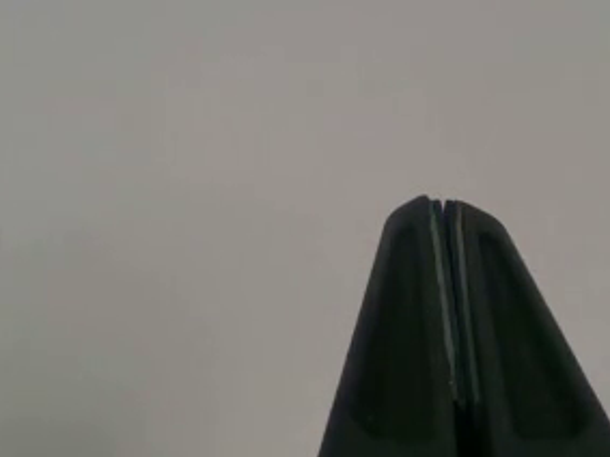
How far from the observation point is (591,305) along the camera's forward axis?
368 mm

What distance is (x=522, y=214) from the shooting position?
409mm

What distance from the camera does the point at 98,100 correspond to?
48.4 cm

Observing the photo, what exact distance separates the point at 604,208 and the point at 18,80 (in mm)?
392

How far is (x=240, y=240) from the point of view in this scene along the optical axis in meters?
0.406

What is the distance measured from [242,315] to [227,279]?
25 mm

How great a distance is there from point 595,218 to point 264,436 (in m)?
0.231

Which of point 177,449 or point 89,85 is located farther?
point 89,85

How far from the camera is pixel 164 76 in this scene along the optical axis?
49.8 centimetres

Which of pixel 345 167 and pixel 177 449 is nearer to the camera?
pixel 177 449

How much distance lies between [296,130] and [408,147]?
0.240 ft

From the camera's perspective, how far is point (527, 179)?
42.7 cm

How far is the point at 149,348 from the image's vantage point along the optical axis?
1.205ft

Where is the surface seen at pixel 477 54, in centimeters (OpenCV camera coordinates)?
(12.7, -12.7, 50.7)

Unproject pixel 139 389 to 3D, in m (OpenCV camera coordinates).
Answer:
(-0.079, 0.078, 0.354)

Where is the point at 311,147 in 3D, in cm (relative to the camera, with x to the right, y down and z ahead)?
(0.5, -5.1, 45.0)

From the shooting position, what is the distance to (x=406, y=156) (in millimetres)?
444

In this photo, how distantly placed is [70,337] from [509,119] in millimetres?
300

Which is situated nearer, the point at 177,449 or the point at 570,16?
the point at 177,449

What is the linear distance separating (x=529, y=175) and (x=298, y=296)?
6.55 inches

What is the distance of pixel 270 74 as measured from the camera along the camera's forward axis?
49.7cm
